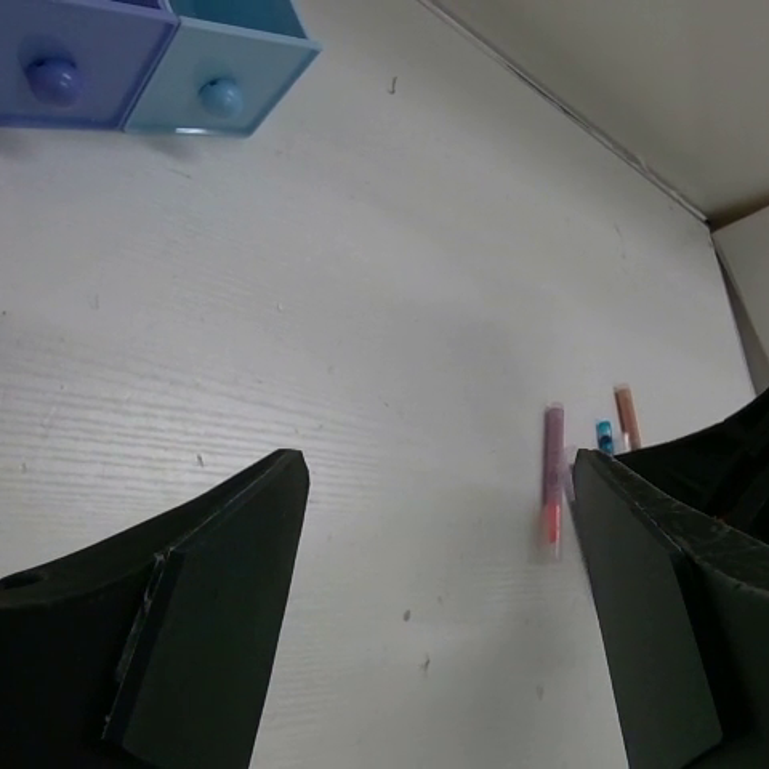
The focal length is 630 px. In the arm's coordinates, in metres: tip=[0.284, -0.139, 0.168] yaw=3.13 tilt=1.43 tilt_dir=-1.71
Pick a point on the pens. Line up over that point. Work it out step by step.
Pens: pixel (553, 481)
Going straight down, the gripper lands at: (180, 573)
Error right in the image ≈ 0.237 m
Error up in the image ≈ 0.096 m
Image right, in the arm's axes = (cos(yaw), sin(yaw)) = (cos(3.13), sin(3.13)) = (-1.000, 0.012)
Image up, in the arm's axes = (-sin(yaw), cos(yaw)) = (-0.012, -1.000)
Move = error right * image right + error up * image up = 0.237 * (-1.000, 0.012) + 0.096 * (-0.012, -1.000) = (-0.238, -0.093) m
New position = tip + move = (0.284, -0.139) + (-0.238, -0.093) = (0.046, -0.232) m
Length of the move = sqrt((-0.238)^2 + (-0.093)^2) = 0.256 m
Lined up before the move (within 0.02 m)? 0.256 >= 0.02, so no
